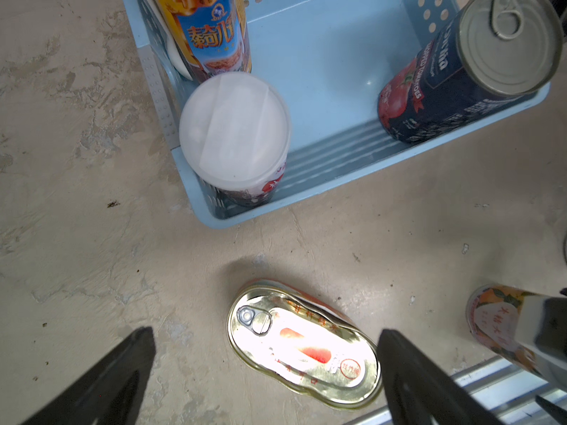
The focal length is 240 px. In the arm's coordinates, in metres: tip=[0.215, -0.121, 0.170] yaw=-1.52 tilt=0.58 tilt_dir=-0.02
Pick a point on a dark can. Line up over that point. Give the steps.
Dark can: at (490, 58)
Where the gripper would land: (263, 276)
Gap right in the image ≈ 0.146 m
Gap up in the image ≈ 0.145 m
Image right, in the arm's axes = (cos(yaw), sin(yaw)) = (cos(-1.52), sin(-1.52)) = (0.051, -0.999)
Image up, in the arm's axes = (-sin(yaw), cos(yaw)) = (0.999, 0.051)
Move = gap right × image right + gap up × image up = 0.146 × (0.051, -0.999) + 0.145 × (0.999, 0.051) = (0.152, -0.138) m
Goal = tip + move = (0.215, -0.121) + (0.152, -0.138) = (0.367, -0.259) m
Length of the move = √(0.152² + (-0.138)²) = 0.205 m
Lined up before the move (within 0.02 m)? 0.205 ≥ 0.02, so no
